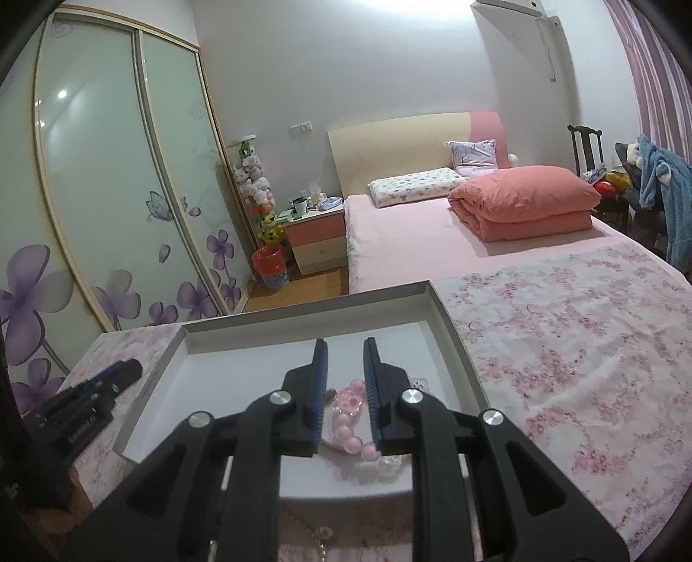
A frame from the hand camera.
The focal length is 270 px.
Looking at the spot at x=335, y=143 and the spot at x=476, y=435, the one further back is the spot at x=335, y=143.
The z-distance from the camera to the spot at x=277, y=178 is 2062 mm.
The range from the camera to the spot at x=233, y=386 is 251 mm.
